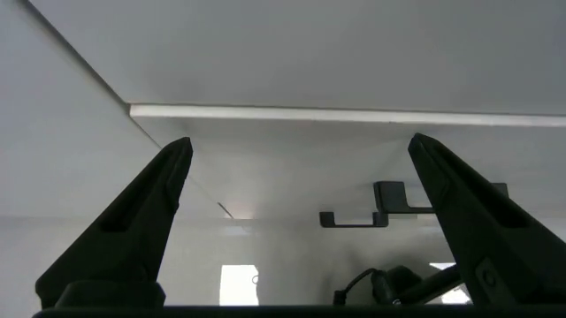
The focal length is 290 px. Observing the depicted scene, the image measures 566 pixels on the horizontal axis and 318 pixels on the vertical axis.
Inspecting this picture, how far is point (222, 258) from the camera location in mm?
581

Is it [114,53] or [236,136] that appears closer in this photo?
[114,53]

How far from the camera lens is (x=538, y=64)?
0.096m

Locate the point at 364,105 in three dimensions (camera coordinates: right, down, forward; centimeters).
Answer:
(3.4, -2.4, 12.0)

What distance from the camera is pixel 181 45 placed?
89 mm

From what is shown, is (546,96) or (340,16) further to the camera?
(546,96)

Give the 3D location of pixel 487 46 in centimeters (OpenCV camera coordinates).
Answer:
(6.2, -3.6, 8.7)

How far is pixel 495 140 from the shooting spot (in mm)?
142

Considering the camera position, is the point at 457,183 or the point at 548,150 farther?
the point at 548,150

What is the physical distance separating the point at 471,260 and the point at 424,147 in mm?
45

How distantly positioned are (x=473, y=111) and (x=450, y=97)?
19 millimetres

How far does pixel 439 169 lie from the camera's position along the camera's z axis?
0.345 feet

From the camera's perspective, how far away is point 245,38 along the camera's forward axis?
8.6 centimetres

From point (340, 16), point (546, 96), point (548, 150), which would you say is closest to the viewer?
point (340, 16)

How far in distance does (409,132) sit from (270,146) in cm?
6.8

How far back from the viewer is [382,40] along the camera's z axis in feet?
0.282

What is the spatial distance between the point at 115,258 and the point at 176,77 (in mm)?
64

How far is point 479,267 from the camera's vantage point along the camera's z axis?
8.6 cm

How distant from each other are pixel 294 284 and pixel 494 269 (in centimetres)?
55.2

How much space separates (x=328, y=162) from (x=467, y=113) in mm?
79

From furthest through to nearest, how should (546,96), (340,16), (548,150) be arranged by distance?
1. (548,150)
2. (546,96)
3. (340,16)

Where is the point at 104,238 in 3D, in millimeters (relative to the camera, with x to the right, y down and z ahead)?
(-48, 20, 76)

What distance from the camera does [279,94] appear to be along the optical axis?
11.4 cm
